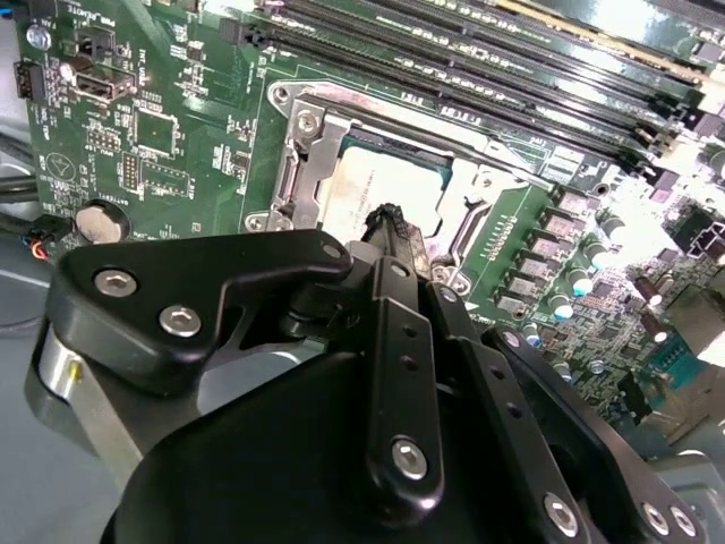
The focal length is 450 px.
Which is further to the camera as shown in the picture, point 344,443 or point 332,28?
point 332,28

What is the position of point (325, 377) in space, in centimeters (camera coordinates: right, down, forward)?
(-0.7, 2.0, 8.3)

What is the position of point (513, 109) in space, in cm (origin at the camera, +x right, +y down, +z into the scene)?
(5.4, -5.6, 15.8)

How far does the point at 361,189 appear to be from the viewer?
0.573 feet

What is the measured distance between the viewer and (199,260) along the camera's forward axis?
89 mm

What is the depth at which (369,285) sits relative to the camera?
0.379 ft

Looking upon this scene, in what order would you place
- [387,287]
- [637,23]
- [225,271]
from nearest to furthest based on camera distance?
1. [225,271]
2. [387,287]
3. [637,23]

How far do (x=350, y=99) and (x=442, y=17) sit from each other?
0.040 m

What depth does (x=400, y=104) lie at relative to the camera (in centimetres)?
16.1

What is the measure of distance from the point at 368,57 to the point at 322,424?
12.5 centimetres

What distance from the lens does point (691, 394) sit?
0.204 metres

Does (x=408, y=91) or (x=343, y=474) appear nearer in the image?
(x=343, y=474)

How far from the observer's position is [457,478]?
74 millimetres

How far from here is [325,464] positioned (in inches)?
2.64

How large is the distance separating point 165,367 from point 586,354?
21.0cm

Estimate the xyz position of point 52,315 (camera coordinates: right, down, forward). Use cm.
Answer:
(-5.0, 0.8, 7.2)

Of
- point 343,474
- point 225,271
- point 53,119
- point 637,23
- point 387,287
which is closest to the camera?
point 343,474

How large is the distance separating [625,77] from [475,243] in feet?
0.260

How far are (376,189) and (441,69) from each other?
0.048 m

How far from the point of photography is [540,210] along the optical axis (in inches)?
7.11

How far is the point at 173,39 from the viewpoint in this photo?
0.157m

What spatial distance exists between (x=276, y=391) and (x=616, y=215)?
0.162 metres
